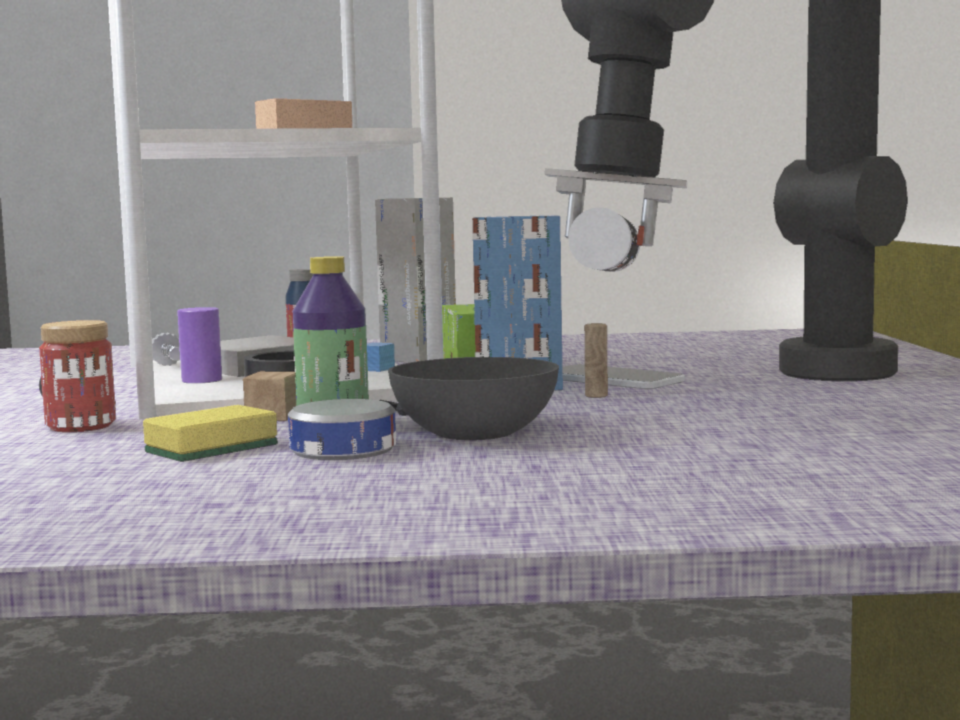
Tell me the distance from the camera to the bowl located at (474, 399). Measure in m. Answer in a sentence.
=> From the viewpoint of this photo, the bowl located at (474, 399) is 0.96 metres away.
Is the block located at (271, 392) at less than 0.8 metres from the camera?
=> No
Please identify which of the box located at (303, 114) and the spot at (627, 237) is nearest the camera. Answer in a sentence.
=> Between the box located at (303, 114) and the spot at (627, 237), the one more in the foreground is the spot at (627, 237).
Checking: how far is the bowl located at (474, 399) from the box located at (303, 114)? Measure in m. Answer in a sentence.
=> Measured in 3D, the distance from the bowl located at (474, 399) to the box located at (303, 114) is 0.58 metres.
Can you estimate how far the spot at (597, 404) is from the block located at (271, 392)? Measure in m. Answer in a sentence.
=> Between the block located at (271, 392) and the spot at (597, 404), the distance is 0.31 metres.
